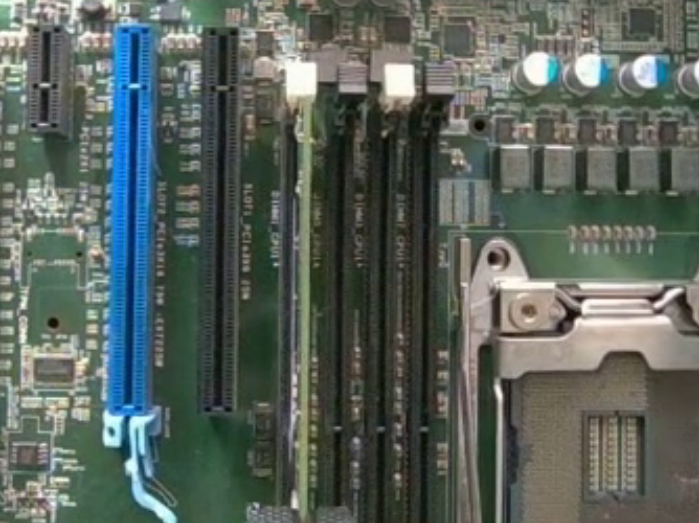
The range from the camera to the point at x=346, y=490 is eight inches.
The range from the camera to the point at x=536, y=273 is eight inches.
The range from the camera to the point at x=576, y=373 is eight inches.
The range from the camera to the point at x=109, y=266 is seven inches.
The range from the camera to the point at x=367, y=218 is eight inches.
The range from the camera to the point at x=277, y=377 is eight inches.
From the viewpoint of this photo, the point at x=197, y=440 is eight inches away.
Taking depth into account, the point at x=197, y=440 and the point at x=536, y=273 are four inches apart.
